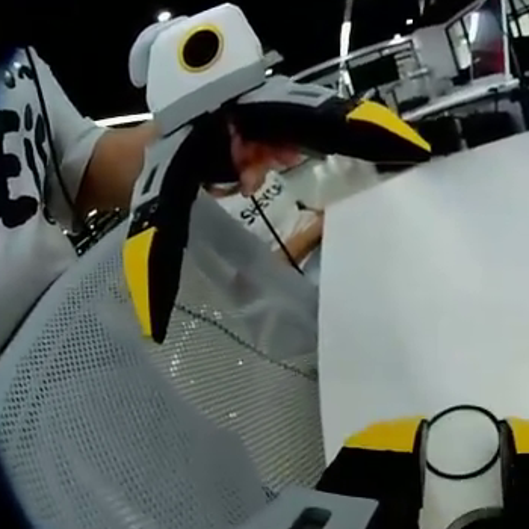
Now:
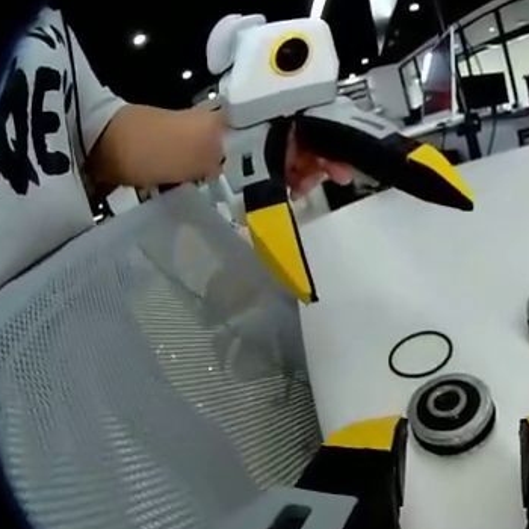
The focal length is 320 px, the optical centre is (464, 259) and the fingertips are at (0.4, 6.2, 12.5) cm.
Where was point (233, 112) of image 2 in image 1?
[159, 120]
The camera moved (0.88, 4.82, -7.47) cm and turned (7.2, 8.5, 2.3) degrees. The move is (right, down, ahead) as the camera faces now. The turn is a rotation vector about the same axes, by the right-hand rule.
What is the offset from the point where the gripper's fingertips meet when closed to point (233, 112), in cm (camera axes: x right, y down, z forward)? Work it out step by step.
In image 1: (159, 120)
Lens distortion: too large to triangulate
Estimated depth ~ 13.9 cm
Right of the camera ~ -13.8 cm
Down from the camera ~ -8.8 cm
Offset = (right, down, depth) - fingertips = (-13.8, -8.8, 13.9) - (0.4, 6.2, 12.5) = (-14.2, -15.0, 1.4) cm
Between the fingers? no
